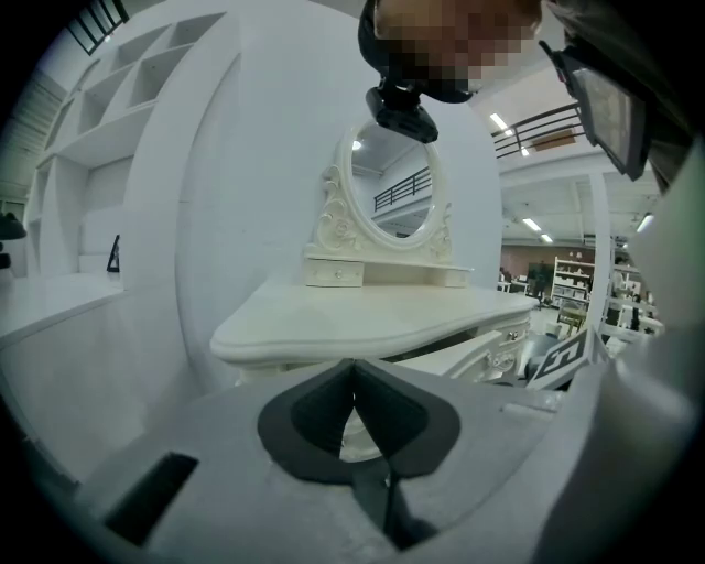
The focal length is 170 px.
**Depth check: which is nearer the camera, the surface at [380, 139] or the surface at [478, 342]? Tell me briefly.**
The surface at [478, 342].

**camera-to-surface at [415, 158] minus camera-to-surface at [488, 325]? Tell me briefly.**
Approximately 0.368 m.

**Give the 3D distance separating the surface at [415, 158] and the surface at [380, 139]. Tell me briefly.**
The distance is about 0.207 m.

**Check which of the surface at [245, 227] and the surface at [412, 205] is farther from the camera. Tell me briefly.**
The surface at [412, 205] lies farther out.

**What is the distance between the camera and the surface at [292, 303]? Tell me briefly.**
0.290 m from the camera.

